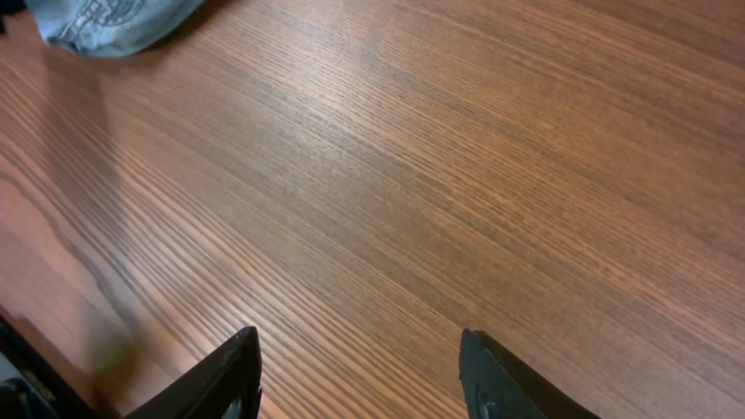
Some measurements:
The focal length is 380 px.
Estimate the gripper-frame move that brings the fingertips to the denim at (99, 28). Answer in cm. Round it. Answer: left 24 cm, up 8 cm and forward 30 cm
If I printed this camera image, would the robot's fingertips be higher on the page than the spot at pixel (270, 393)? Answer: yes
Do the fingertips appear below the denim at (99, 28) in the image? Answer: yes
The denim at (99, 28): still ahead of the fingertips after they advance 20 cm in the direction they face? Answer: yes
